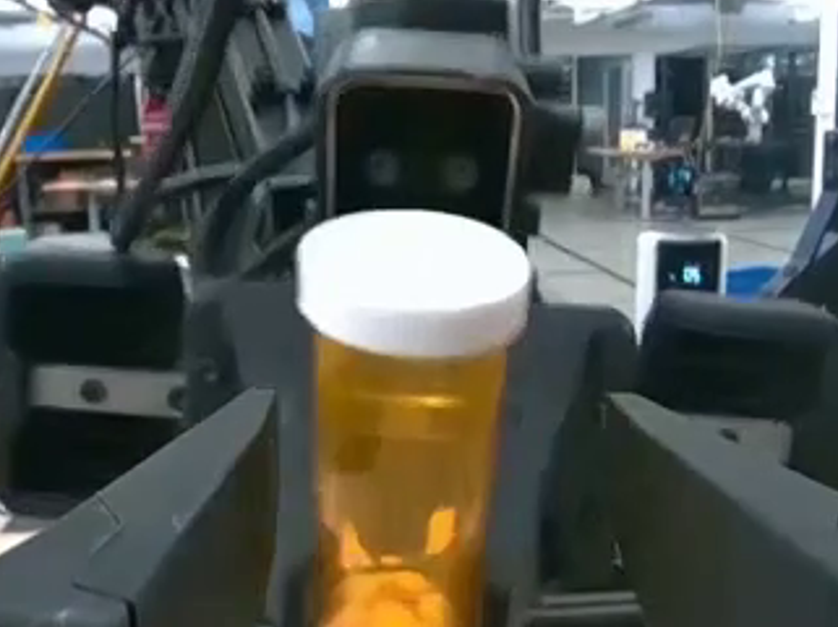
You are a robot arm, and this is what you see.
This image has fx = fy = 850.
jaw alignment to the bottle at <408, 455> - left 0.5 cm, then down 0.3 cm
